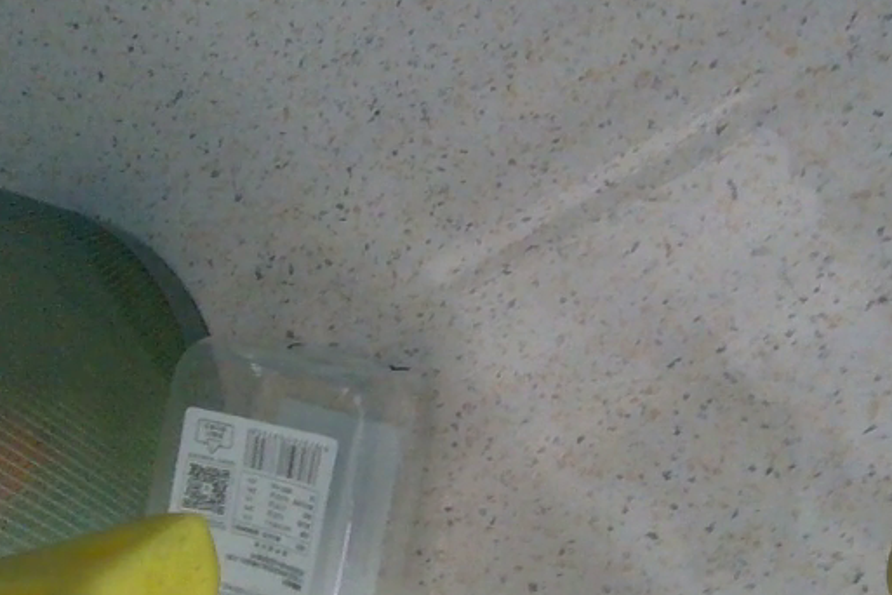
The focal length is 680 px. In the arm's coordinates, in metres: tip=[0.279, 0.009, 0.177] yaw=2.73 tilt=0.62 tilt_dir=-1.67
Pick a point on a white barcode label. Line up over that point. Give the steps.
White barcode label: at (256, 477)
Spot straight below the gripper: (644, 443)
Error right in the image ≈ -0.128 m
Error up in the image ≈ -0.009 m
Image right, in the arm's axes = (cos(yaw), sin(yaw)) = (cos(2.73), sin(2.73)) = (-0.916, 0.400)
Image up, in the arm's axes = (-sin(yaw), cos(yaw)) = (-0.400, -0.916)
Move = error right × image right + error up × image up = -0.128 × (-0.916, 0.400) + (-0.009) × (-0.400, -0.916) = (0.121, -0.043) m
New position = tip + move = (0.279, 0.009) + (0.121, -0.043) = (0.400, -0.034) m
Length of the move = √(0.121² + (-0.043)²) = 0.128 m
Lined up already (within 0.02 m)? 0.128 ≥ 0.02, so no
